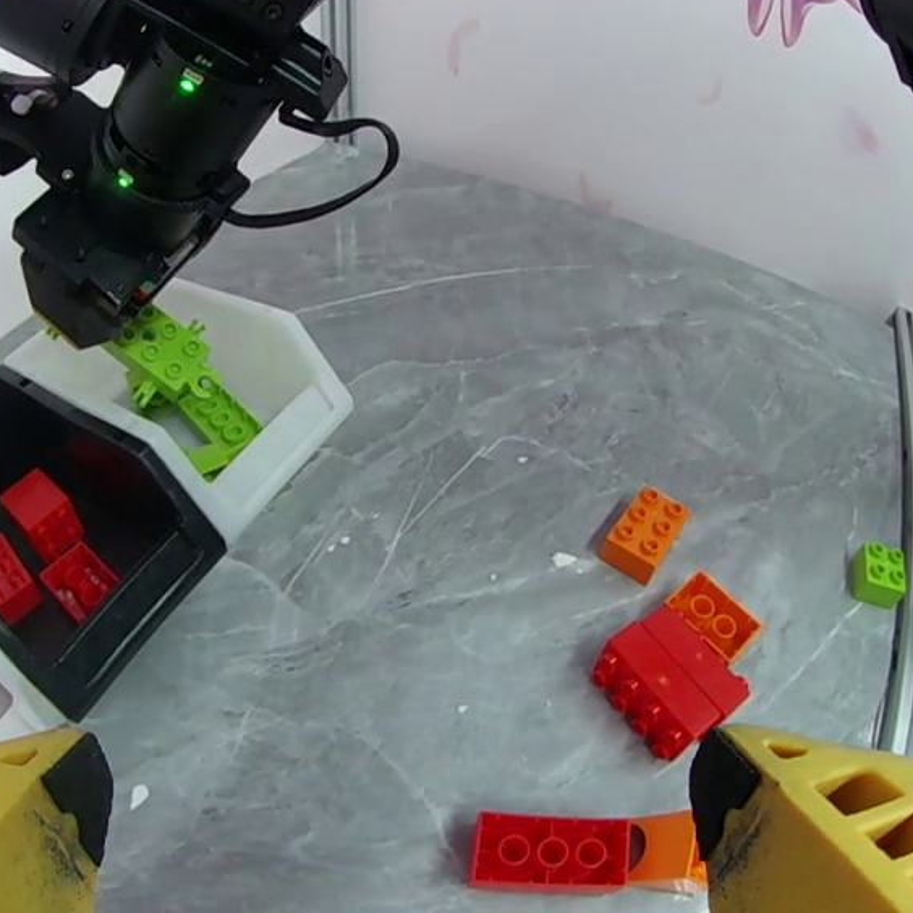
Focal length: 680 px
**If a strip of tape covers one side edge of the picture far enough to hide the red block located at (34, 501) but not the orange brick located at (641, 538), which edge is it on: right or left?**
left

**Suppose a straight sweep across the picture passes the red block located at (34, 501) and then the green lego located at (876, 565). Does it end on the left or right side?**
right

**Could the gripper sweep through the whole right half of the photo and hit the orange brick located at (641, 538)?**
yes

